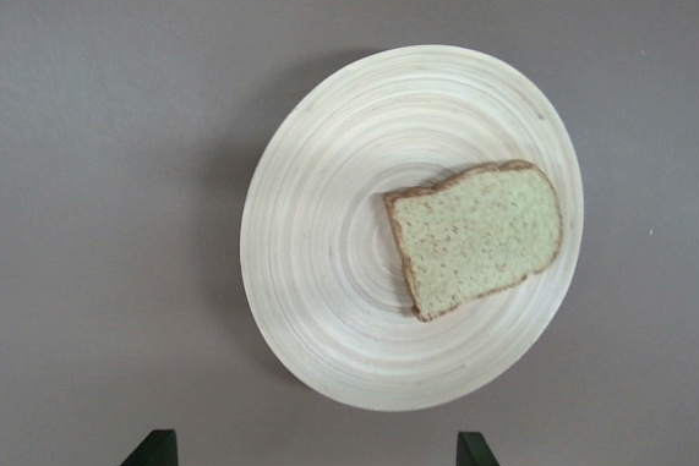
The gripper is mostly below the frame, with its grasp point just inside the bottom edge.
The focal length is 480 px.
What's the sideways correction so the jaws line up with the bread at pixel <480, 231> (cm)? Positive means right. 12.4
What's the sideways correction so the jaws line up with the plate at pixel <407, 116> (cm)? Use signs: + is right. 5.7
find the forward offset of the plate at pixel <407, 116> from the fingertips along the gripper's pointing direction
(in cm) 22.5
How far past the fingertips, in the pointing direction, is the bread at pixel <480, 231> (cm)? 25.0
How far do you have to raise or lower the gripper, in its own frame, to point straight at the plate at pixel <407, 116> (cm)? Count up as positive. 17.2
